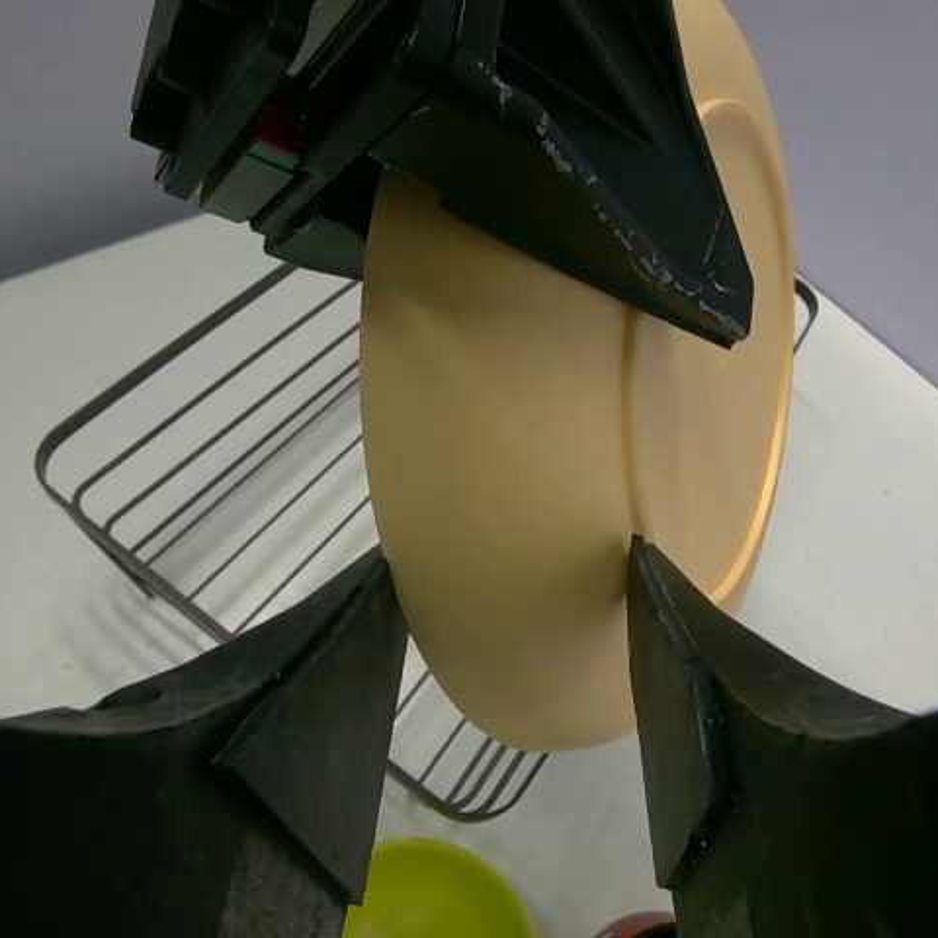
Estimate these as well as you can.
> is the green bowl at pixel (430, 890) on the gripper's right side
no
